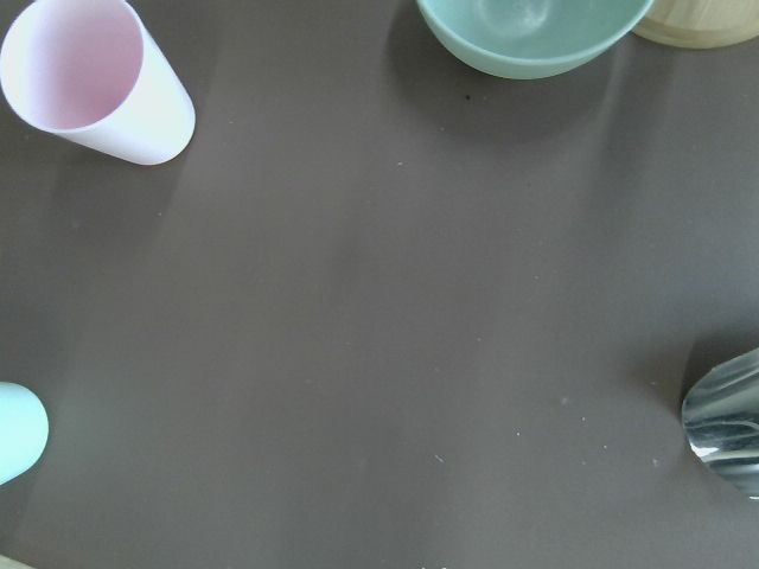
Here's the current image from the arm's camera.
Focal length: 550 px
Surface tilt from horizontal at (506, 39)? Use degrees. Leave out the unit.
7
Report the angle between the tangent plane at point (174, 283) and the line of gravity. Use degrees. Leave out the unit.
90
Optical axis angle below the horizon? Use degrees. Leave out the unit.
82
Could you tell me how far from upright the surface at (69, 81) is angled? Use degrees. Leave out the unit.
5
